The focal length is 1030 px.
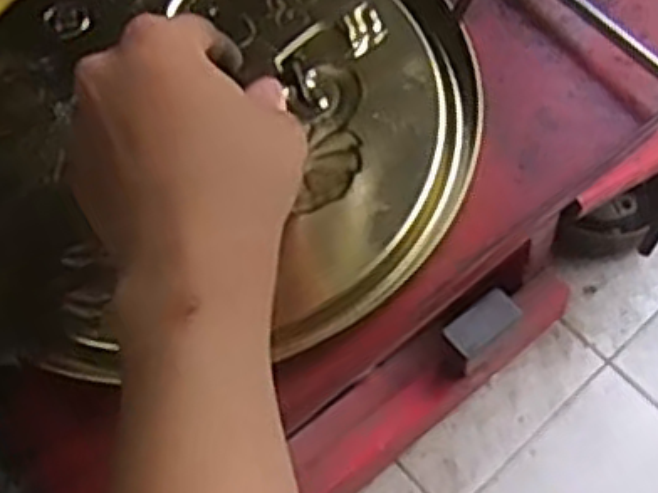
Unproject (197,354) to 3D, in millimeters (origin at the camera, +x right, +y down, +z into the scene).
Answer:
(-37, 31, 295)

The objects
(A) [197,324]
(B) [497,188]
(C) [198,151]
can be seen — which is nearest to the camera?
(A) [197,324]

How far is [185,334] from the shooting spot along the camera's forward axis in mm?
297

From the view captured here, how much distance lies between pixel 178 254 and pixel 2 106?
0.209 m

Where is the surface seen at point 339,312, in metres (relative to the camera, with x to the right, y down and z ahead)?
(0.005, 0.029, 0.447)

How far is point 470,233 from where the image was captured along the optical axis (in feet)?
1.454

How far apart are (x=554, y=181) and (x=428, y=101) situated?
0.070 meters

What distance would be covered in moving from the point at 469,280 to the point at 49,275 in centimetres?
17.5

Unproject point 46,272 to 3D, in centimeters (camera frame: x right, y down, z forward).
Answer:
(-11.6, 1.1, 43.6)

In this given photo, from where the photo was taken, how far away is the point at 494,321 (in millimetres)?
799

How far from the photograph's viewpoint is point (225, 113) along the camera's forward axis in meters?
0.351

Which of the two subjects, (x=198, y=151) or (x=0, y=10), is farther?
(x=0, y=10)

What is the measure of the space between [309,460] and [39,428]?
0.390 meters

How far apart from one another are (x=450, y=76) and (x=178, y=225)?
20.1 cm

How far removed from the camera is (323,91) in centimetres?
47.6

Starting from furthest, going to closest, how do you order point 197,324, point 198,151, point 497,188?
point 497,188 > point 198,151 > point 197,324

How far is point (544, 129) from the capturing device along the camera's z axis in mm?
456

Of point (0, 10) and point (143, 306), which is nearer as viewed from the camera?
point (143, 306)

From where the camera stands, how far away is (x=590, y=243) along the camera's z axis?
0.914m

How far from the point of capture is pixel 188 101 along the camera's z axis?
0.345m

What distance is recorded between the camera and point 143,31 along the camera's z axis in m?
0.360

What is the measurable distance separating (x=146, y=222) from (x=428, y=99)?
19.2 centimetres

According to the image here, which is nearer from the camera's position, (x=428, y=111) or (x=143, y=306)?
(x=143, y=306)
